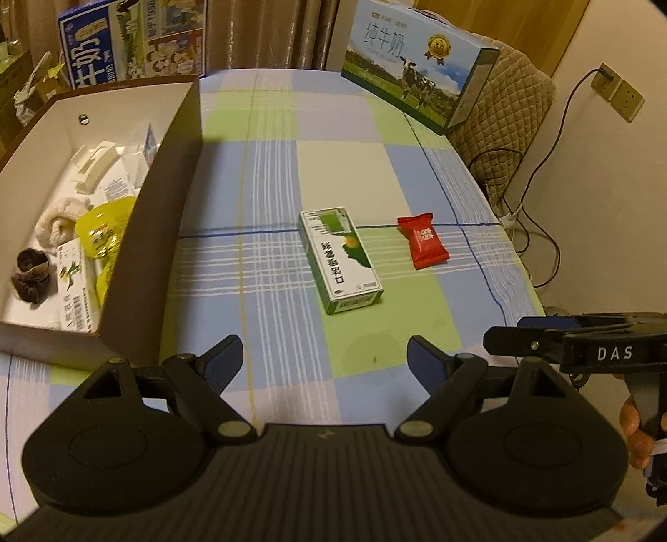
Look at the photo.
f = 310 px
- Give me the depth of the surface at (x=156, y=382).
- 3.2 in
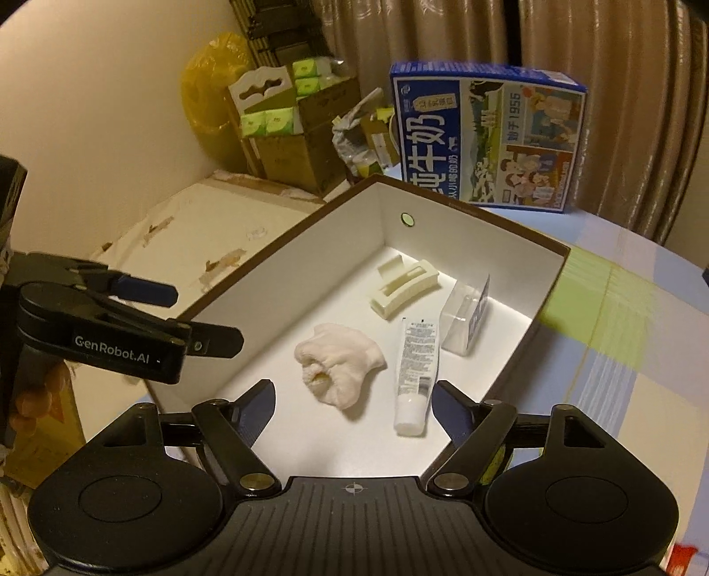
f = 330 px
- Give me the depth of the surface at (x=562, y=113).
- 13.1 in
